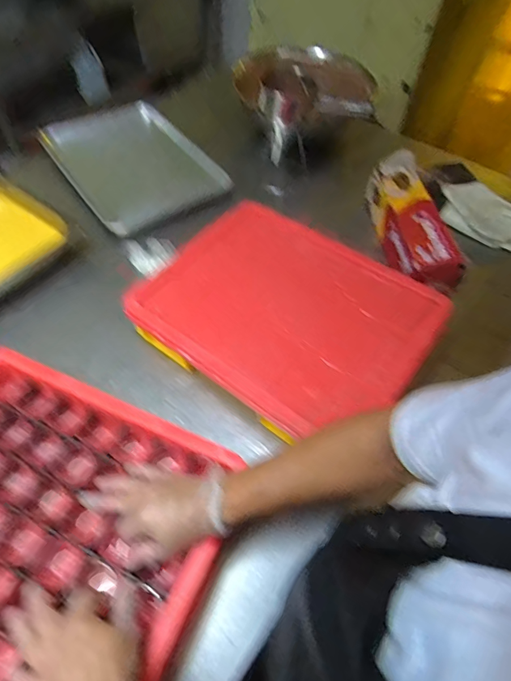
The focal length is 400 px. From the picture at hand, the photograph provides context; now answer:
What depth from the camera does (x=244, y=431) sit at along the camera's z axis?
2.099 feet

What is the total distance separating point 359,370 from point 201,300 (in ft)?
0.933

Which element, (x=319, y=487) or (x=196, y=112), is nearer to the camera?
(x=319, y=487)

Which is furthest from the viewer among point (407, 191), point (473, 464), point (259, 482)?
point (407, 191)

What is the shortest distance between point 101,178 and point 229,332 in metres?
0.607

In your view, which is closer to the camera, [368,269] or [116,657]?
[116,657]

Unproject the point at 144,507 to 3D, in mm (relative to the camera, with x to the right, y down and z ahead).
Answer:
(-124, 186, 445)

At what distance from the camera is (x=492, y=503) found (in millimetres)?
238

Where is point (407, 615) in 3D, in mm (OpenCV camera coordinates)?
(95, 171, 248)

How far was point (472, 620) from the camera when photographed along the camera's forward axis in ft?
0.695

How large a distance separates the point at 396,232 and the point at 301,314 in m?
0.315

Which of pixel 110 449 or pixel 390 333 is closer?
pixel 110 449

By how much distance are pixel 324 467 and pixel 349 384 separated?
0.177 m

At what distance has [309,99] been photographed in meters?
0.904

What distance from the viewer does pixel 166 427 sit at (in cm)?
56.1

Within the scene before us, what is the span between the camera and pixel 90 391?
1.913 feet

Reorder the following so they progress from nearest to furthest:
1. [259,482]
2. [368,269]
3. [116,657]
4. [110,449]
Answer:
[116,657] → [259,482] → [110,449] → [368,269]

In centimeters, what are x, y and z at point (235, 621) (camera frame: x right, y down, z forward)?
(-2.5, 35.1, 49.8)

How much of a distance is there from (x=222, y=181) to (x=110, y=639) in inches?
37.06

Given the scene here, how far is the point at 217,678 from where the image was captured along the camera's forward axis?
0.472 meters

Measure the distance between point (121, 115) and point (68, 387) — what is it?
3.340ft

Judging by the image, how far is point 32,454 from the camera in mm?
556

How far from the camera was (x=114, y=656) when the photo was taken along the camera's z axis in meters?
0.369
